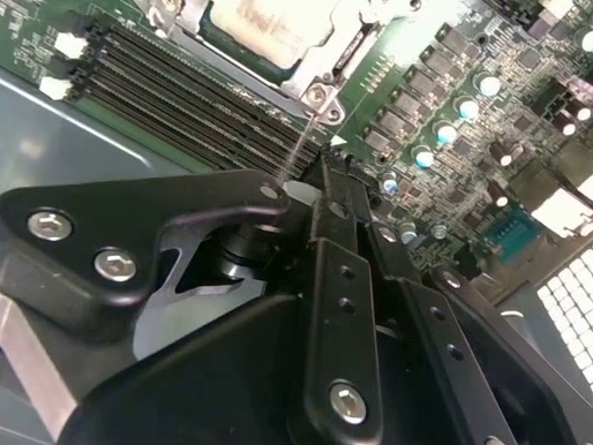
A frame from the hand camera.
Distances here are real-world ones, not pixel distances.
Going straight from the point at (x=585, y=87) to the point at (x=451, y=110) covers 5.7 cm.
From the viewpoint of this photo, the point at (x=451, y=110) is 19.9 cm away.
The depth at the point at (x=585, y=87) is 19.0 cm.
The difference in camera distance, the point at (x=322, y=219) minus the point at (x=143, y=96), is -8.7 cm.
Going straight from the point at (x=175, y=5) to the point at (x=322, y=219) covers 11.8 cm.
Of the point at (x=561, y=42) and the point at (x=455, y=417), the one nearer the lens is the point at (x=455, y=417).
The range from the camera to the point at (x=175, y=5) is 17.6 cm.
